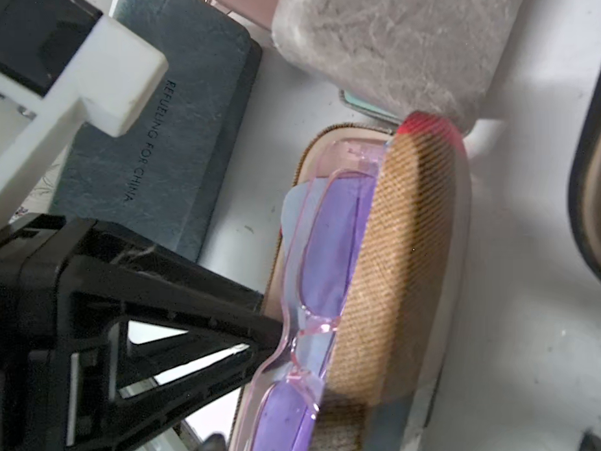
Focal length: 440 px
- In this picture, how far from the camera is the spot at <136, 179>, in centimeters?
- About 27.8 centimeters.
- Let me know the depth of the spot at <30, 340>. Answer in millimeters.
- About 149 millimeters.
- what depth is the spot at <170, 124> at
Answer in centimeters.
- About 27.7 centimeters.
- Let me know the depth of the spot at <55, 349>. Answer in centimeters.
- About 15.0 centimeters.
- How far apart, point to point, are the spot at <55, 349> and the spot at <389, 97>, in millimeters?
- About 123 millimeters.
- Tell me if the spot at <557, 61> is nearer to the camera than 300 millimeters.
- Yes.
